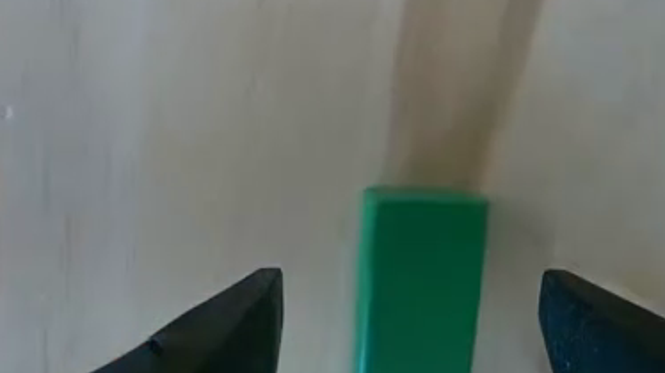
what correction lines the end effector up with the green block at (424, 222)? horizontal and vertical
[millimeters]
1 millimeter to the right, then 11 millimeters up
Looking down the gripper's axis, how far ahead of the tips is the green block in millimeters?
12 millimeters
